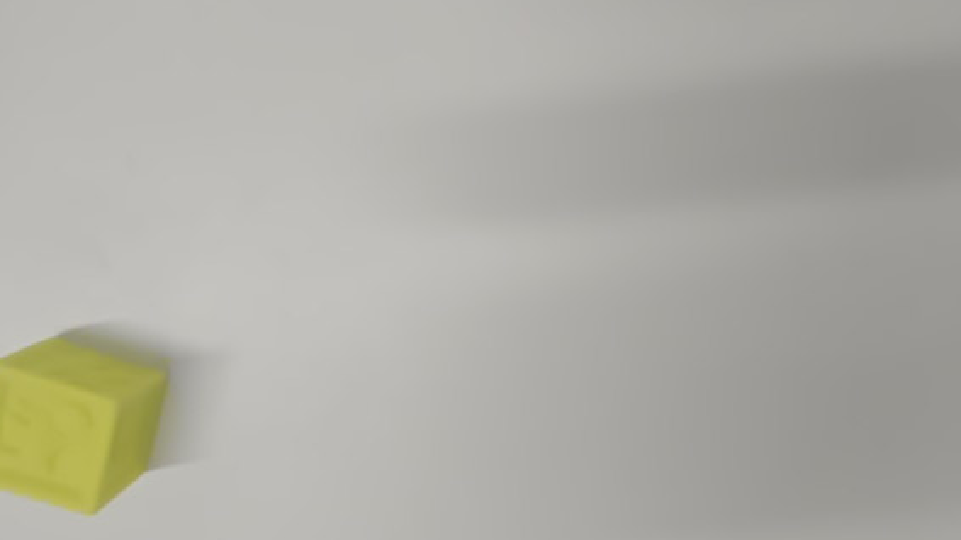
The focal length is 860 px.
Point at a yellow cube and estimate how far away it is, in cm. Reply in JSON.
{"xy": [72, 410], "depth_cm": 36.1}
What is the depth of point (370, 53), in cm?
37.8
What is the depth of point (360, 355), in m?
0.41
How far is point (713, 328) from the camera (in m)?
0.41
